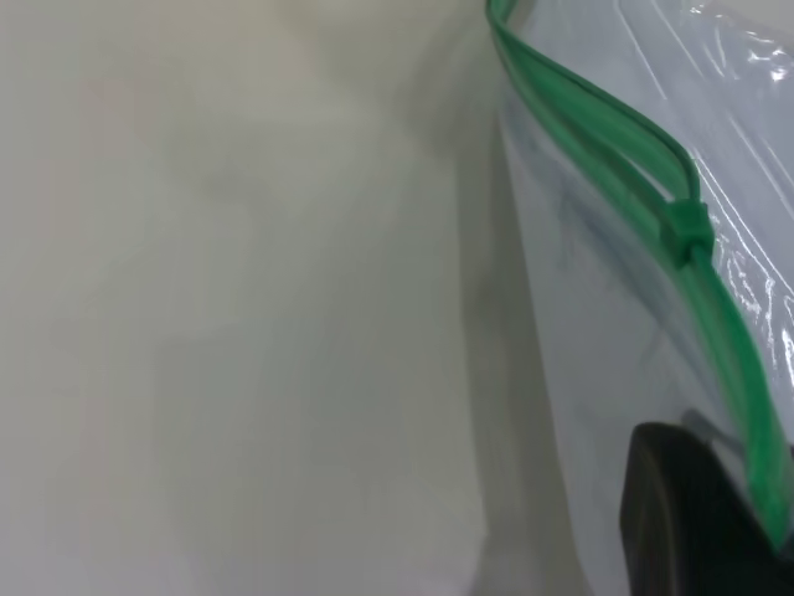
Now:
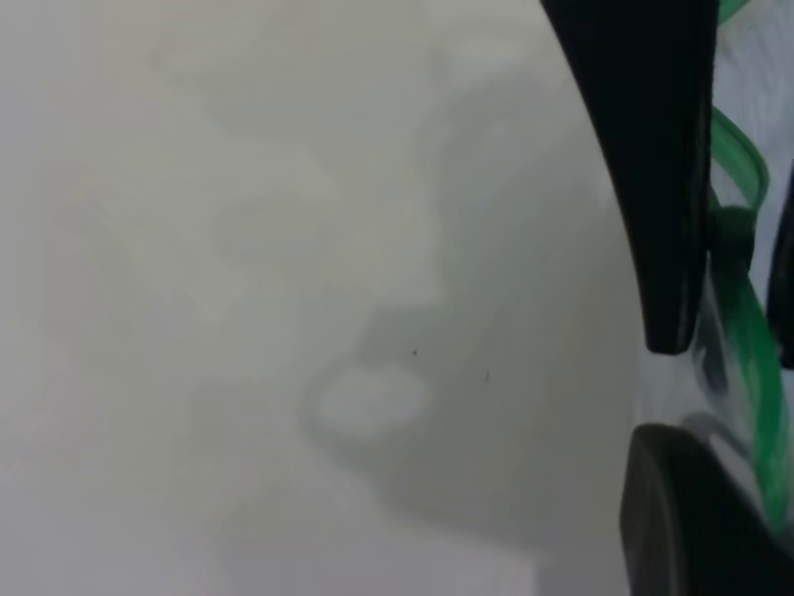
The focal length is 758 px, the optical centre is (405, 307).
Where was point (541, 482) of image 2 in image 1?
[494, 239]
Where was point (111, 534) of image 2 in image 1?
[78, 232]
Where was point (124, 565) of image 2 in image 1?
[89, 260]
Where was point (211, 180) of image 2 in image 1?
out of view
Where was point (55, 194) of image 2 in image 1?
out of view
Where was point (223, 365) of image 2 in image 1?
[206, 102]
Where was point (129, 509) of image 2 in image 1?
[99, 214]
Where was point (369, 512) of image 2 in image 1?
[331, 245]
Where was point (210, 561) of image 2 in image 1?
[174, 267]
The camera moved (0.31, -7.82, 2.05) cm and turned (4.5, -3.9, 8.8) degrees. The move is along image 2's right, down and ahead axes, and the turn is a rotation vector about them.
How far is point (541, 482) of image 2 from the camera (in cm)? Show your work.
In image 1: (494, 239)
Lens distortion: small
Without the rotation = (494, 239) rotated by (-4.5, 3.9, -8.8) degrees = (539, 281)
Parallax in y = 281 − 482 = -201 px
Pixels from centre = 281 − 307 = -26 px
Depth = (focal length × move down − pixels from centre × move ahead) ÷ parallax = (758 × (-7.82) − (-26) × 2.05) ÷ (-201) = (-5927.56 − (-53.3)) ÷ (-201) = -5874.26 ÷ (-201) = 29.2 cm
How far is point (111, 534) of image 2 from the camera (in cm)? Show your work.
In image 1: (78, 232)
Lens distortion: small
Without the rotation = (78, 232) rotated by (-4.5, 3.9, -8.8) degrees = (135, 338)
Parallax in y = 338 − 534 = -196 px
Pixels from centre = 338 − 307 = 31 px
Depth = (focal length × move down − pixels from centre × move ahead) ÷ parallax = (758 × (-7.82) − 31 × 2.05) ÷ (-196) = (-5927.56 − 63.55) ÷ (-196) = -5991.11 ÷ (-196) = 30.6 cm
